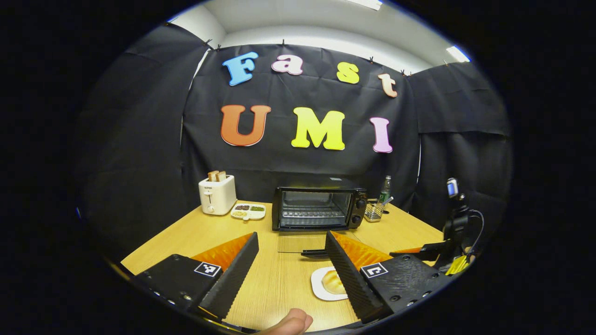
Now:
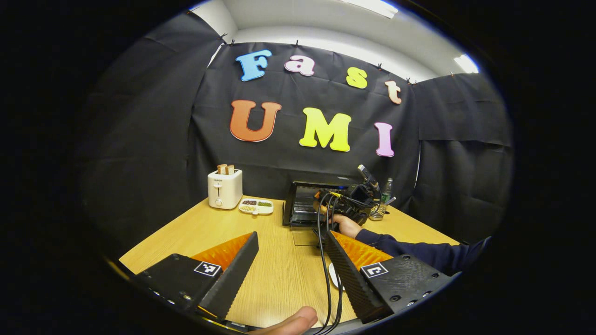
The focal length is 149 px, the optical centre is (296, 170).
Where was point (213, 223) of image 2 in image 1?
[206, 229]
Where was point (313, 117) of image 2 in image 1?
[304, 117]
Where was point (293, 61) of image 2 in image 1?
[280, 61]
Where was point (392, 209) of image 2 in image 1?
[392, 207]
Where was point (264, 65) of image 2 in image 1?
[251, 67]
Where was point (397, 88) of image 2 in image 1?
[392, 81]
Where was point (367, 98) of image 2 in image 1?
[360, 93]
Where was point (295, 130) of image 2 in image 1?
[286, 132]
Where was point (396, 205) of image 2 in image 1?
[397, 203]
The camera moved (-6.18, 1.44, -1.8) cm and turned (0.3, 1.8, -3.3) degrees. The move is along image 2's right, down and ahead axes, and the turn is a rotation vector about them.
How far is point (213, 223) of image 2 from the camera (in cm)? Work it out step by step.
Match in image 1: (206, 229)
Lens distortion: too large to triangulate
Estimated depth ≈ 41.5 cm
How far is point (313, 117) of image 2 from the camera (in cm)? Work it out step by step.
Match in image 1: (304, 117)
Lens distortion: too large to triangulate
Estimated depth ≈ 86.9 cm
